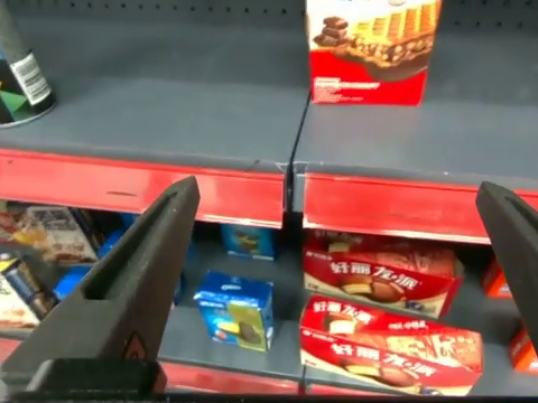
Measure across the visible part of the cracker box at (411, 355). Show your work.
True size ≈ 23.0 cm
Endpoints: (300, 328), (480, 372)
Size in the image = √((480 − 300)² + (372 − 328)²) = 185 px
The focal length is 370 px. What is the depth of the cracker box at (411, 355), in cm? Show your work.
Distance = focal length × true size / size in the image = 370 × 23.0 / 185 = 46.0 cm
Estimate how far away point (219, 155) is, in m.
0.272
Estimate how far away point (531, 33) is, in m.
0.427
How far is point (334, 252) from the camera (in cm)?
57.5
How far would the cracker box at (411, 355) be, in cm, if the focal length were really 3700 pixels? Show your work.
Distance = focal length × true size / size in the image = 3700 × 23.0 / 185 = 460.0 cm
